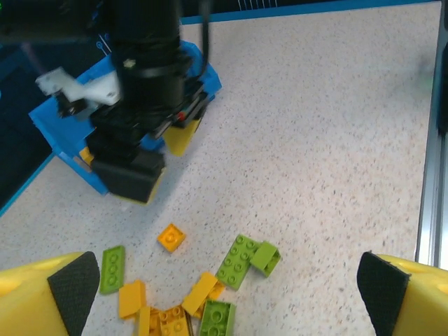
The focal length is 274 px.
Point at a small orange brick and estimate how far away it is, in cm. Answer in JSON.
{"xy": [171, 237], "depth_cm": 39.5}
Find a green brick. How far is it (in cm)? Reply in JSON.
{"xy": [239, 262], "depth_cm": 34.0}
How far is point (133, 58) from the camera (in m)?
0.200
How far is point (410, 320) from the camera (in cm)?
6.8
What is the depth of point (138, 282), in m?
0.359
